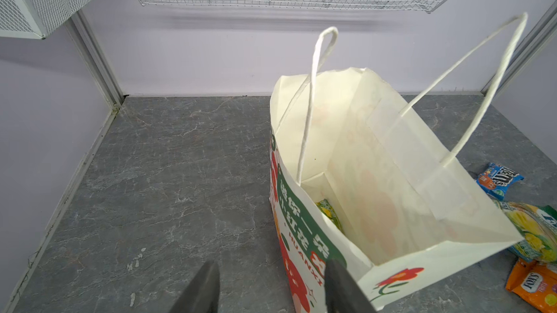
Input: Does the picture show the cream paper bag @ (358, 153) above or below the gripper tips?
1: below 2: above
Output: 2
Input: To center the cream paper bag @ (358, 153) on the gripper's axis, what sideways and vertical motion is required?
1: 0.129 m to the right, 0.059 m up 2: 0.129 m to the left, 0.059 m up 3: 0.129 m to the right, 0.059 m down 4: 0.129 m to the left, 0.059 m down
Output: 3
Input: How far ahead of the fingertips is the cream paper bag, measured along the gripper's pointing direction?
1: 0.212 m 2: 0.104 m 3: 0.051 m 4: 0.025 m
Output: 1
